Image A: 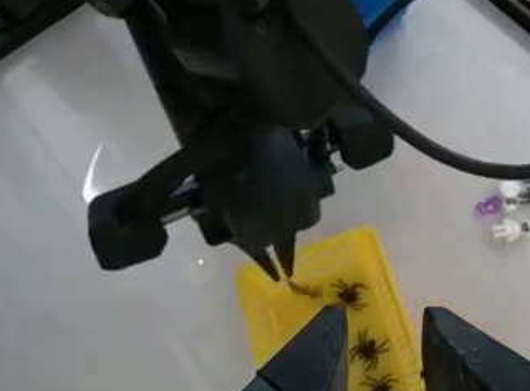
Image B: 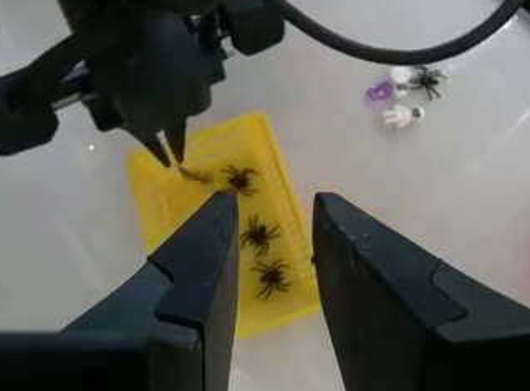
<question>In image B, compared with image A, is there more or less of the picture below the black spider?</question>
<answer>more</answer>
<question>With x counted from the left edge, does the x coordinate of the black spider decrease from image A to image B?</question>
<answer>yes</answer>
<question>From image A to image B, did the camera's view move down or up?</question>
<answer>down</answer>
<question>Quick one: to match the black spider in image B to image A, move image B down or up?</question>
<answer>down</answer>
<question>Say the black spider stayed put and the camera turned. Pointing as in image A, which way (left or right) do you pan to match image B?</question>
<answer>right</answer>
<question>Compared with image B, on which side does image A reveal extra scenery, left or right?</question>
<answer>left</answer>
